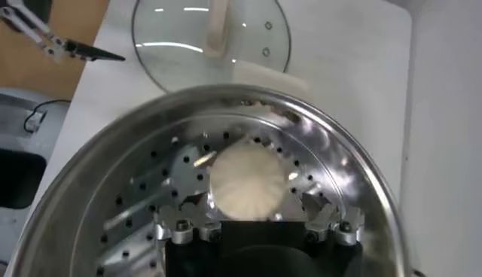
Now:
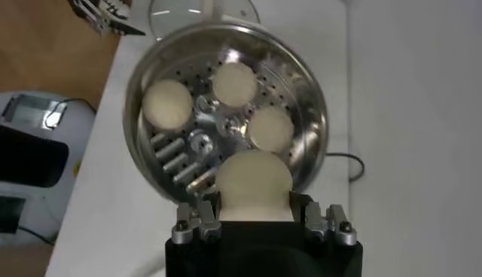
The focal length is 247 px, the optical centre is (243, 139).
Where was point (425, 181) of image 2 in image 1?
out of view
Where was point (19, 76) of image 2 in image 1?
out of view
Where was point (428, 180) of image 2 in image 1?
out of view
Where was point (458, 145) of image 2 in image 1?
out of view
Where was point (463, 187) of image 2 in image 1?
out of view
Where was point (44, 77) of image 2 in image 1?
[28, 67]
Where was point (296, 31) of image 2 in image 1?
[339, 55]
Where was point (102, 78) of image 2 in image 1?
hidden
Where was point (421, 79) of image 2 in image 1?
out of view
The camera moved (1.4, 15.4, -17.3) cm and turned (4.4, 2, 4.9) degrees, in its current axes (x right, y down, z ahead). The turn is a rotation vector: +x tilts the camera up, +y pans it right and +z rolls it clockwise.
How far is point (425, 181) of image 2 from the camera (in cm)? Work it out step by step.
Same point in image 1: out of view, so can't triangulate
Depth ≈ 40.3 cm
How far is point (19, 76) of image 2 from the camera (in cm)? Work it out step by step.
Same point in image 1: out of view, so can't triangulate
Depth ≈ 114.6 cm
